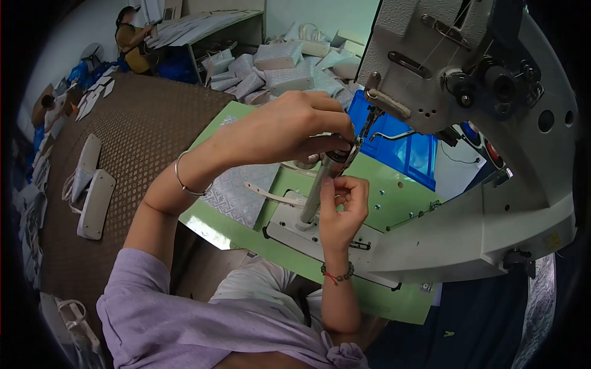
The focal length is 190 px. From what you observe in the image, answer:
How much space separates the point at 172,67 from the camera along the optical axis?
6.243ft

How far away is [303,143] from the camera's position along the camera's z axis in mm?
183

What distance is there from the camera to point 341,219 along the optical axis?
0.823 ft

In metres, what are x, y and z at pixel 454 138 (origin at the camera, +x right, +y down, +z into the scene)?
(0.171, -0.050, 0.154)

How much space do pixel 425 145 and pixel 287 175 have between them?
743mm

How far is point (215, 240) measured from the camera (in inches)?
22.60

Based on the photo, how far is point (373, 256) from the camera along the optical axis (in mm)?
579

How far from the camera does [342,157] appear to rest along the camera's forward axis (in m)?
0.232

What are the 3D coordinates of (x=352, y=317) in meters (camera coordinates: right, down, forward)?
(0.097, 0.248, 0.278)

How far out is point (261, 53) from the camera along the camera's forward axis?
1191 millimetres

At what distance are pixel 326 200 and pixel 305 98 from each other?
0.453ft

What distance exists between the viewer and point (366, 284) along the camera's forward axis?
0.568 m

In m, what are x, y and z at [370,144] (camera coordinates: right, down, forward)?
(0.315, -0.175, 0.794)

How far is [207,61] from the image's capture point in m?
1.630
